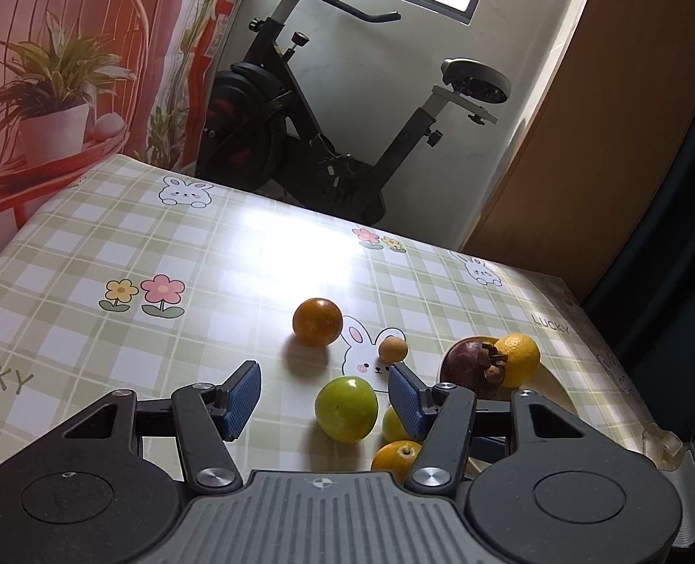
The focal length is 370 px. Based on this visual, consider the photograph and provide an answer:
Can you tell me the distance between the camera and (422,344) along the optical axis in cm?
37.8

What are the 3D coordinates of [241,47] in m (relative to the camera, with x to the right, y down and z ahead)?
(-0.413, -0.951, 1.217)

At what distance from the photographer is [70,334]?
8.86 inches

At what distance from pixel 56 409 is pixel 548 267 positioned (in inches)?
33.41

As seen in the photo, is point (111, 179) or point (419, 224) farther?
point (419, 224)

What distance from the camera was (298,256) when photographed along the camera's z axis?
1.381 feet

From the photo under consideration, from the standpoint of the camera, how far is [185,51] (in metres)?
0.725

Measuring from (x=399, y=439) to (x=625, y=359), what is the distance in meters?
0.612

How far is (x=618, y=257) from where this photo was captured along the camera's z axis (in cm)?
64.1

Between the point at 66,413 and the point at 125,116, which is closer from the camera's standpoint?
the point at 66,413

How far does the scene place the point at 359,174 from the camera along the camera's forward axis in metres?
1.110

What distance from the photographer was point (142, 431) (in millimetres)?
86

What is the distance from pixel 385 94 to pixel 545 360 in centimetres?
113.8

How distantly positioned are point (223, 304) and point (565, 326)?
0.534m

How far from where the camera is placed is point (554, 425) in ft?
0.259

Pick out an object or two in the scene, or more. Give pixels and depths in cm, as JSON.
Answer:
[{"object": "tablecloth", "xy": [110, 256], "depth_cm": 30.4}, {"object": "exercise bike", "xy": [291, 89], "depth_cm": 104.1}, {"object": "green apple", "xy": [346, 409], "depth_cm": 23.6}]

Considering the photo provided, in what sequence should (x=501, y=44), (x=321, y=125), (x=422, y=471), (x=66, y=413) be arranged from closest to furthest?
(x=422, y=471)
(x=66, y=413)
(x=501, y=44)
(x=321, y=125)

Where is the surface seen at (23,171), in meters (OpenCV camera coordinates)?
(-0.483, -0.169, 0.369)
